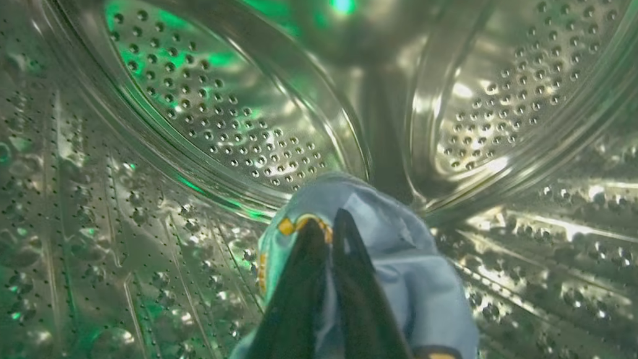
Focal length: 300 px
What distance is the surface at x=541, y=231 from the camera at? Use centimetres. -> 24.7 centimetres
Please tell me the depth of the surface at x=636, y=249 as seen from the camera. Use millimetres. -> 193 millimetres
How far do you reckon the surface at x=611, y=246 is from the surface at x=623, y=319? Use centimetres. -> 5.0 centimetres
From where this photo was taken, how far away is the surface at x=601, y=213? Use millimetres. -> 217 millimetres
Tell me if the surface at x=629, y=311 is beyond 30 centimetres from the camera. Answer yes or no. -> no
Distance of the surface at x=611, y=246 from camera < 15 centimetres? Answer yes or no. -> no
